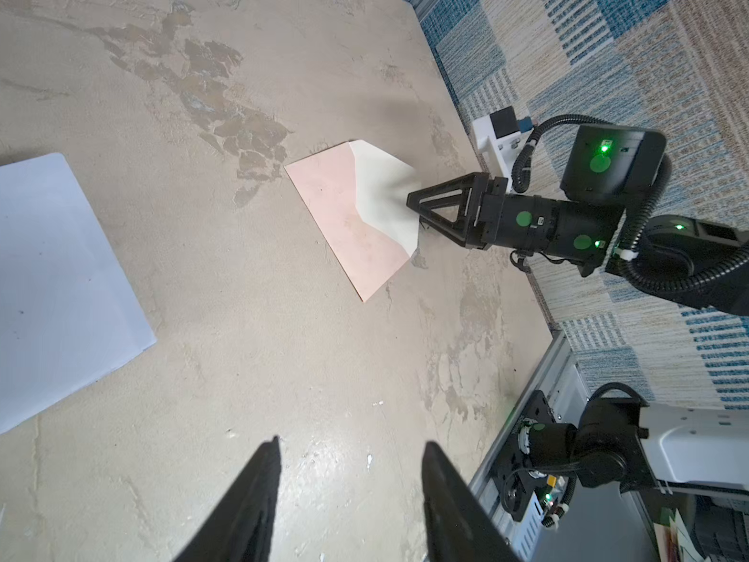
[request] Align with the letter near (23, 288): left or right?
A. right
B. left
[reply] B.
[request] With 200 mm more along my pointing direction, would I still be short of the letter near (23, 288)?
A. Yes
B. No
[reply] B.
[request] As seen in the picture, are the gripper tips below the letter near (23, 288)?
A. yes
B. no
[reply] A.
